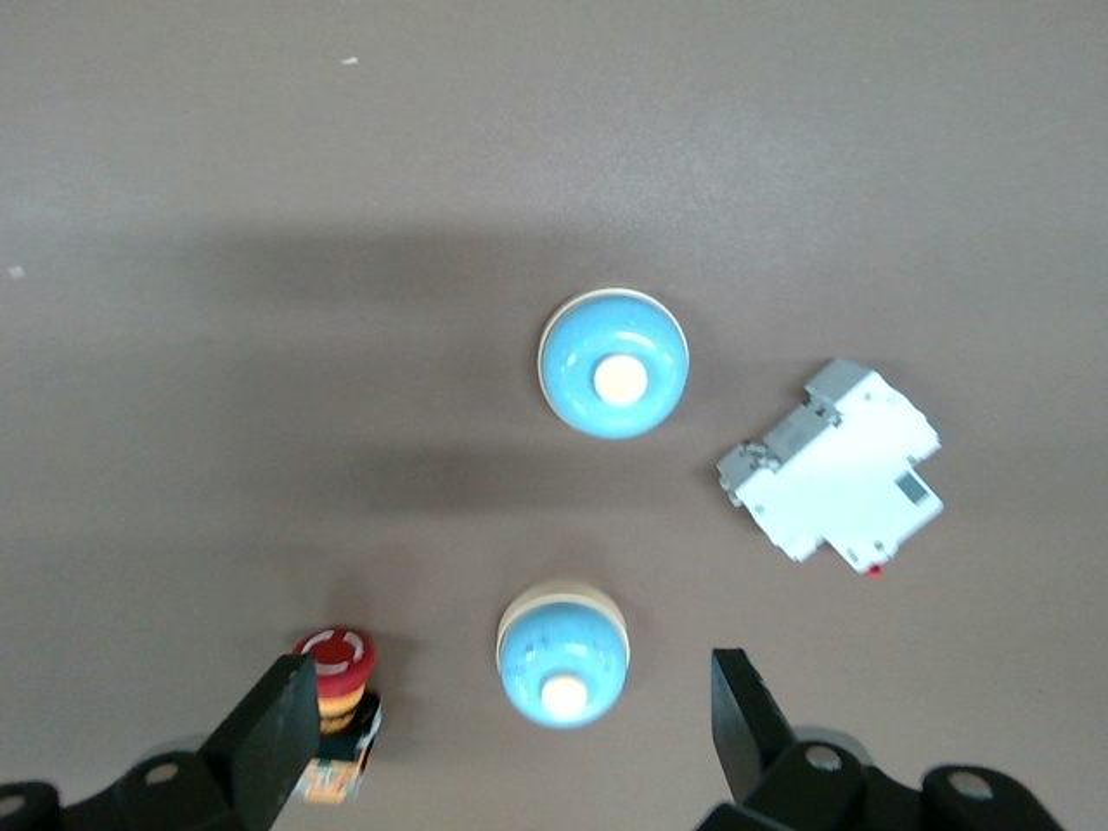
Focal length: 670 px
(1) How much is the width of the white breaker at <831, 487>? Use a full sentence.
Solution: Edge to edge, the white breaker at <831, 487> spans 3.1 inches.
